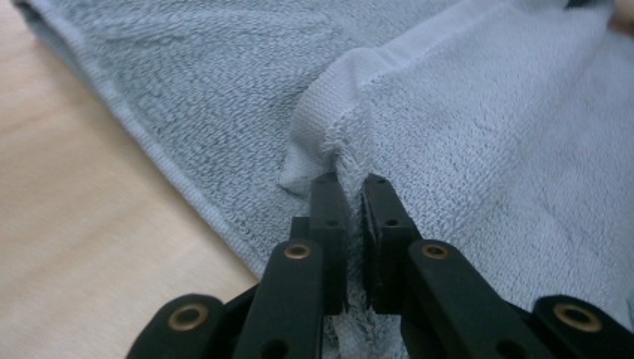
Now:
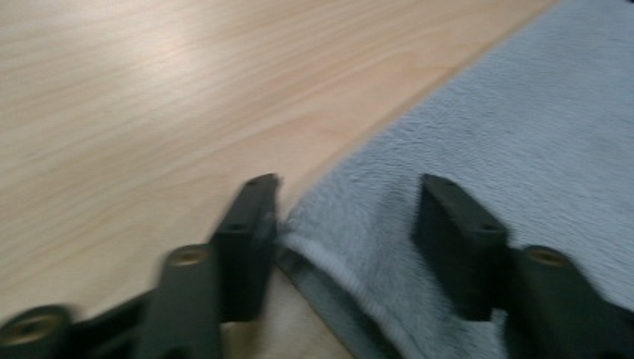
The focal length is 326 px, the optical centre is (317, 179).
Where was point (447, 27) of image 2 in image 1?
out of view
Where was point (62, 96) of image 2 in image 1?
out of view
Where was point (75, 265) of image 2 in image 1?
out of view
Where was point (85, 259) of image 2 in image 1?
out of view
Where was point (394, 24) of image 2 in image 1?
out of view
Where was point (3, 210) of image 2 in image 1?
out of view
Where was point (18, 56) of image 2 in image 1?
out of view
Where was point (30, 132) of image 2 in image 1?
out of view
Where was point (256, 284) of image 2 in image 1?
on the gripper
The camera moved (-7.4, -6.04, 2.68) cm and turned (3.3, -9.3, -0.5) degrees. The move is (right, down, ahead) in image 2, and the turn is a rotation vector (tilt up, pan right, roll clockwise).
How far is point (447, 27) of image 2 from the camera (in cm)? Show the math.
In image 1: out of view, so can't triangulate
Depth by eye ≈ 20.3 cm
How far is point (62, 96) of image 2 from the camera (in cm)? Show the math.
In image 1: out of view, so can't triangulate
Depth by eye ≈ 13.4 cm
